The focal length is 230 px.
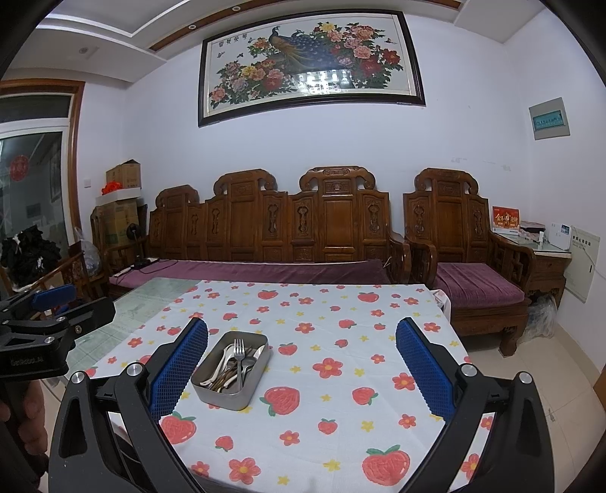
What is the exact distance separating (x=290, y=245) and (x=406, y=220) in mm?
829

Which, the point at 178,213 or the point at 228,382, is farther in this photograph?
the point at 178,213

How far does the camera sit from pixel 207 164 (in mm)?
1732

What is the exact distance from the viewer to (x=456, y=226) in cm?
137.0

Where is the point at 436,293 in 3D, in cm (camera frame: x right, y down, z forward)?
(60.3, 16.9, 91.5)

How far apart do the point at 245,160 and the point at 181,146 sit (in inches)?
27.57

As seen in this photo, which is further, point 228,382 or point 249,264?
point 249,264

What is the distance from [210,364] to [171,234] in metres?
1.74

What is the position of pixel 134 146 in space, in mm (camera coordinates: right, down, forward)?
(-1810, -1187, 1839)

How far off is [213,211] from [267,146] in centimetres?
66.1

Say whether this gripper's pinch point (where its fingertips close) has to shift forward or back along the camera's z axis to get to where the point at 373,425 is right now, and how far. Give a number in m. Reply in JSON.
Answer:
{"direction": "forward", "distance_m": 0.201}

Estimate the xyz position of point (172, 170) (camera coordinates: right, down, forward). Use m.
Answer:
(-1.196, -0.785, 1.815)

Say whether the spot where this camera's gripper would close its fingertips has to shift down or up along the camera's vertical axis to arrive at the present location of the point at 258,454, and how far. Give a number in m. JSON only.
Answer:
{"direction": "down", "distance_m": 0.300}

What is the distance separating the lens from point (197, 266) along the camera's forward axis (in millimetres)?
1623

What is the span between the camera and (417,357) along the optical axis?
8.6 centimetres

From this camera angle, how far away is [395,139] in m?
1.39

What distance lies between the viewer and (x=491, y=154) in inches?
47.58

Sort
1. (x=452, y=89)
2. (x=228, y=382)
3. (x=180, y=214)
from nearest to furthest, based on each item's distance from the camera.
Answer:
(x=228, y=382) < (x=452, y=89) < (x=180, y=214)

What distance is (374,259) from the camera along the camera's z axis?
1505 millimetres

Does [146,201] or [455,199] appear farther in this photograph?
[146,201]

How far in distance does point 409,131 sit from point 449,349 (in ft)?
4.80

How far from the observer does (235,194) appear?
1701mm

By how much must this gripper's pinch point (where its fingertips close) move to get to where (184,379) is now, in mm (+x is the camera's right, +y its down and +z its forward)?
(-52, 17, -47)

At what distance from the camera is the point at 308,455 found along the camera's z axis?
11.13 inches

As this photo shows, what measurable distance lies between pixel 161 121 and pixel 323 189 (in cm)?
175.6

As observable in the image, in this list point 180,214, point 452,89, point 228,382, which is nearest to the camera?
point 228,382

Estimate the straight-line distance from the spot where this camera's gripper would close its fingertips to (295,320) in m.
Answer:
0.61
